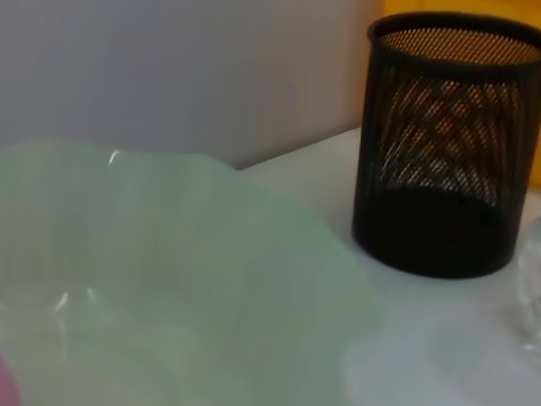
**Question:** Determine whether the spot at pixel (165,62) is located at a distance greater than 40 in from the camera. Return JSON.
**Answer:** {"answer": false}

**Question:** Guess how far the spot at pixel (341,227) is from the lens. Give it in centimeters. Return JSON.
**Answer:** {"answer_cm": 41.1}

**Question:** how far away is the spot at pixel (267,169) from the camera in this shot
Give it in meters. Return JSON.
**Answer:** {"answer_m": 0.468}

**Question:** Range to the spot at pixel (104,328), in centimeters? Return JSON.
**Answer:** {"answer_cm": 32.3}

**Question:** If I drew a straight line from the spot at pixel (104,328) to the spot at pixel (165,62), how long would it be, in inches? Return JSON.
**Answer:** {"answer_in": 5.7}

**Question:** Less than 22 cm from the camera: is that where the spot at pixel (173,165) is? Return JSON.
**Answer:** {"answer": false}

